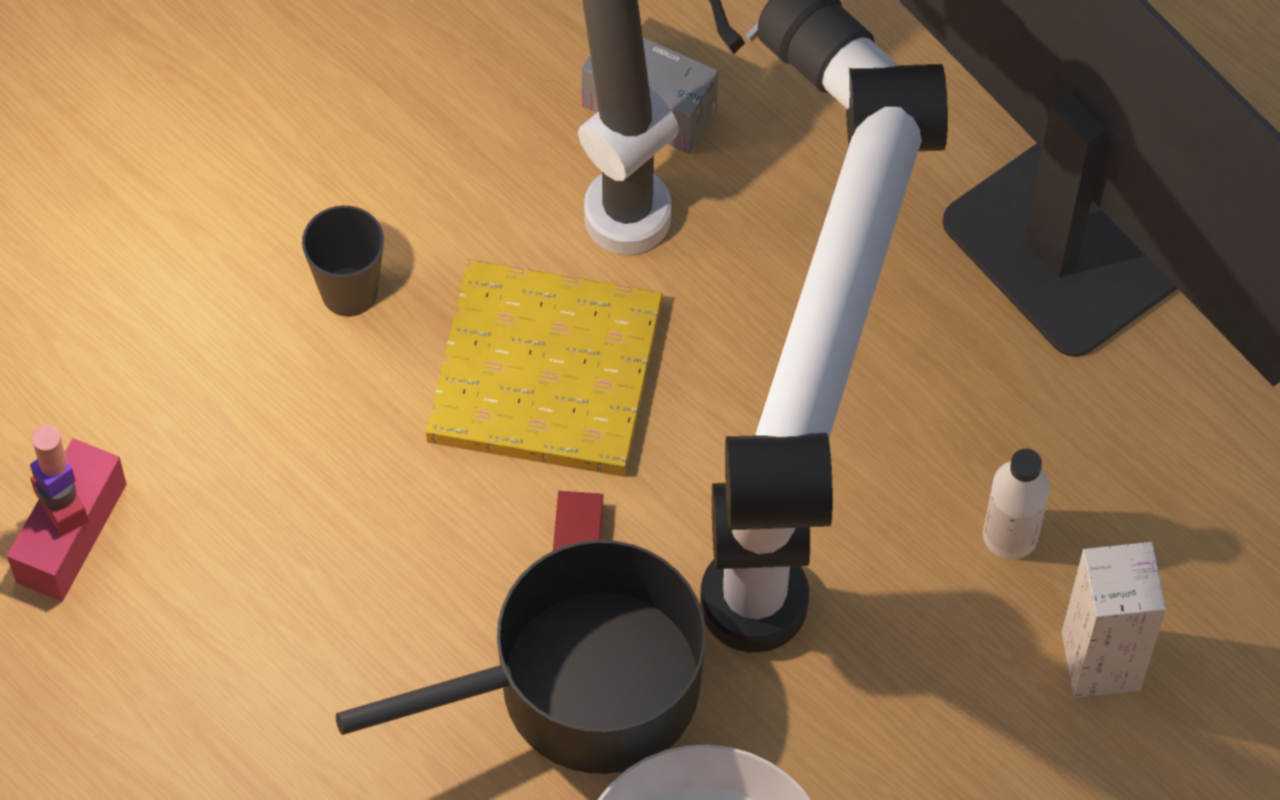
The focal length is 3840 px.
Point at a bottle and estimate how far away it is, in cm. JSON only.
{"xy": [1016, 506], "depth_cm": 373.3}
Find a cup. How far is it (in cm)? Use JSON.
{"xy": [345, 258], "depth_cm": 396.3}
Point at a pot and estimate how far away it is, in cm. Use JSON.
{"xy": [584, 659], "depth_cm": 377.9}
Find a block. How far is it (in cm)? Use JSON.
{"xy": [67, 553], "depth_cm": 376.4}
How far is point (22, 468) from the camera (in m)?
3.874
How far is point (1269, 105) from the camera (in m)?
4.081
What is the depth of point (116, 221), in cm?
400.5
